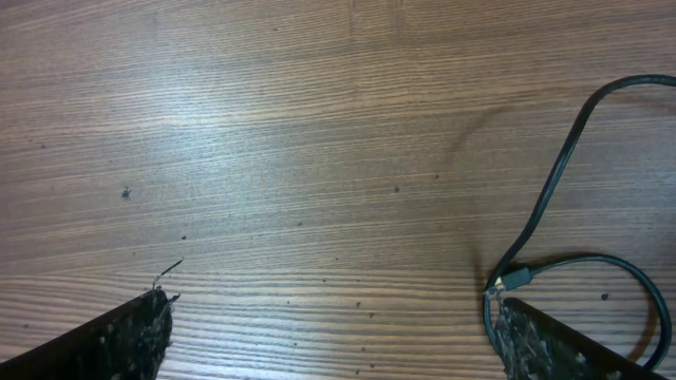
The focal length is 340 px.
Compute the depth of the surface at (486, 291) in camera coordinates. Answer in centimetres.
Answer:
I'd estimate 26.5 centimetres.
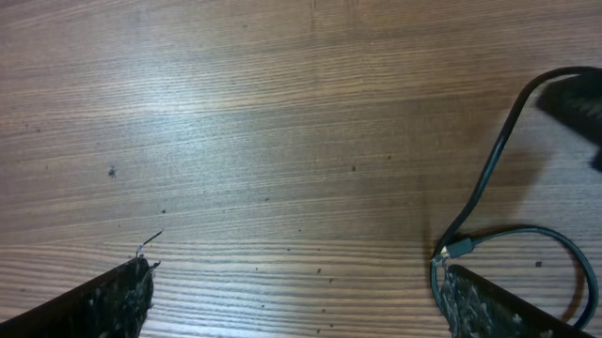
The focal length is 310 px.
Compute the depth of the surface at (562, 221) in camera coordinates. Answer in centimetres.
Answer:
I'd estimate 25.0 centimetres.
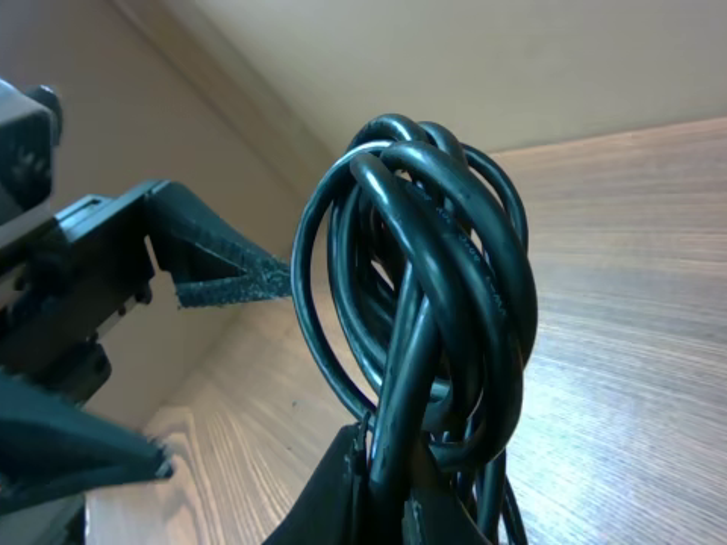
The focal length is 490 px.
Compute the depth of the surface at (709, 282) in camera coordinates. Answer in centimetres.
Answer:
I'd estimate 33.3 centimetres.
